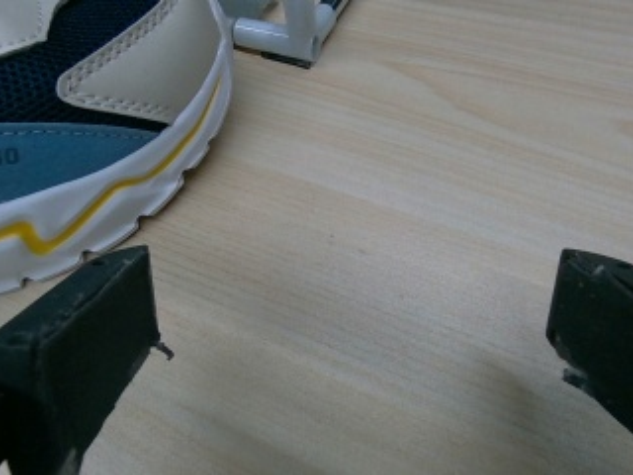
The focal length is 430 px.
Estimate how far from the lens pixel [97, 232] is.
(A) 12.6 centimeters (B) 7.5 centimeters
A
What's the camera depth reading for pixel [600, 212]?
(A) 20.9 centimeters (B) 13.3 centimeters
B
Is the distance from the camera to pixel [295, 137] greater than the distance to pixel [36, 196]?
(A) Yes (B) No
A
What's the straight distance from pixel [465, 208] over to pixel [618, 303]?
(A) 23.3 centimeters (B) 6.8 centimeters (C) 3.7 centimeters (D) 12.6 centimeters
B
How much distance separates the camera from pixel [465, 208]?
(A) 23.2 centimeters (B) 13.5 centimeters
B
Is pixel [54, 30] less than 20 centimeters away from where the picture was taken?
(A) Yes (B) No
A
